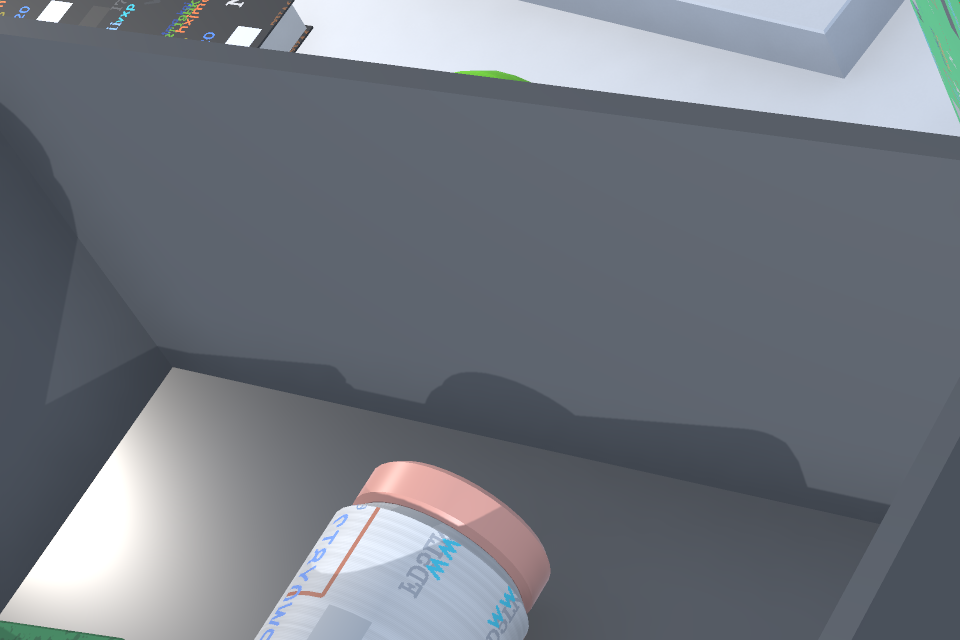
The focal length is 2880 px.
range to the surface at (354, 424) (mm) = 936
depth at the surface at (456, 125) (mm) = 767
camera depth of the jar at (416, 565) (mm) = 799
